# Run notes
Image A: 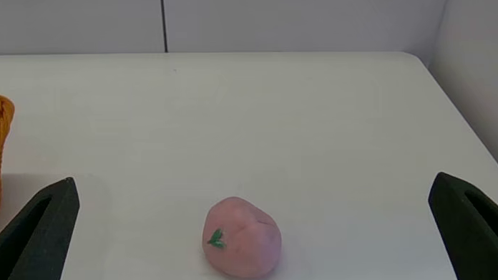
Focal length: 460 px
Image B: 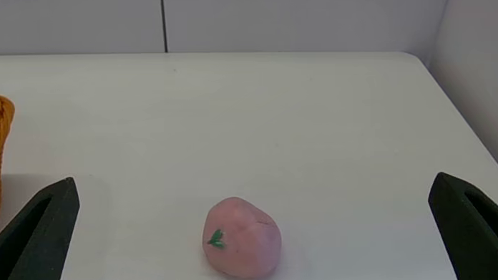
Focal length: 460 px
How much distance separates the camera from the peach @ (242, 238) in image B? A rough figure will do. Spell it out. three hundred seven millimetres
